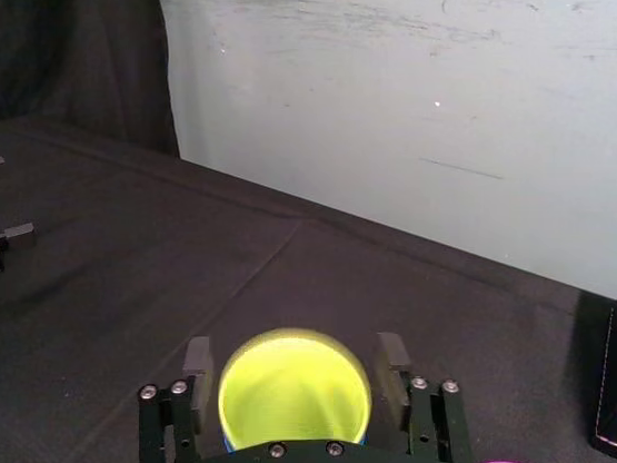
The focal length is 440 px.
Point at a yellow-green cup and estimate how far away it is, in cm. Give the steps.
Position in the image: (292, 384)
Endpoints: (219, 391), (368, 383)
Size in pixels = sqrt((368 - 219)**2 + (391 - 383)**2) = 149 px
Physical size ~ 6.2 cm
Depth = focal length * physical size / size in pixels = 440 * 6.2 / 149 = 18.3 cm
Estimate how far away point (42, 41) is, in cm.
72.3
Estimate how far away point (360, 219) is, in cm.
46.3
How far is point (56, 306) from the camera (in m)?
0.372
